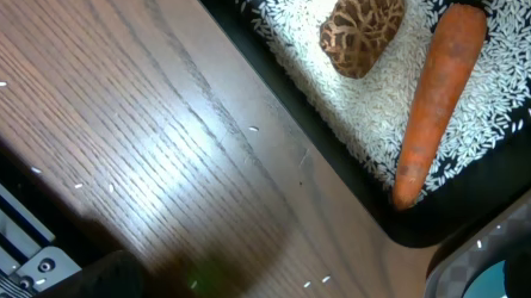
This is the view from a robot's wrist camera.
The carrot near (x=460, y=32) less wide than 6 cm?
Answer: Yes
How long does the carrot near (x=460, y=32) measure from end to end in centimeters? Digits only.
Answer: 13.5
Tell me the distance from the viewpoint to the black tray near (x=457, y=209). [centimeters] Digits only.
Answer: 26.2
